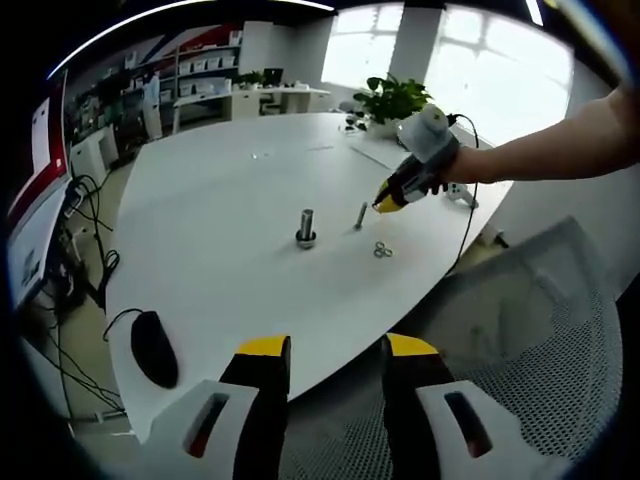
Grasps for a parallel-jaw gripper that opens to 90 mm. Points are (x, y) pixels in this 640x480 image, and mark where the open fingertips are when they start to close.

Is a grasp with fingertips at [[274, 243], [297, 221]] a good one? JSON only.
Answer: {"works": false, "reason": "slips"}

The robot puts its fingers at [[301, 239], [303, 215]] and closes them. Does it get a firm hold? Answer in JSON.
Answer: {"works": true}

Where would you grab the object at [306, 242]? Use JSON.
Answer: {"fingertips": [[290, 229], [321, 228]]}

